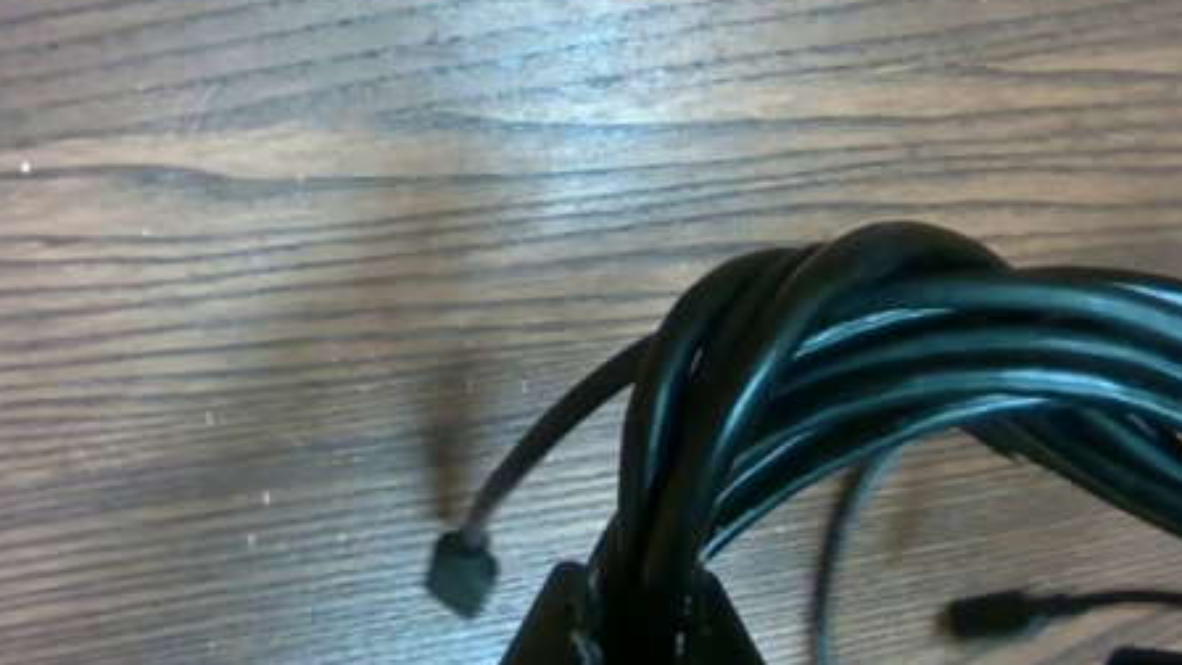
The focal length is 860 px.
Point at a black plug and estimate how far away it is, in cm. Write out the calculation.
Position in the image: (465, 563)
Opposite edges: (444, 604), (475, 542)
Size in pixels = sqrt((475 - 444)^2 + (604 - 542)^2) = 69 px
Real size: about 1.7 cm
Depth = focal length * real size / size in pixels = 860 * 1.7 / 69 = 21.2 cm
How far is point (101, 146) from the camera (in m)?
0.18
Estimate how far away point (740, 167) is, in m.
0.21
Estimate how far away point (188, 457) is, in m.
0.20
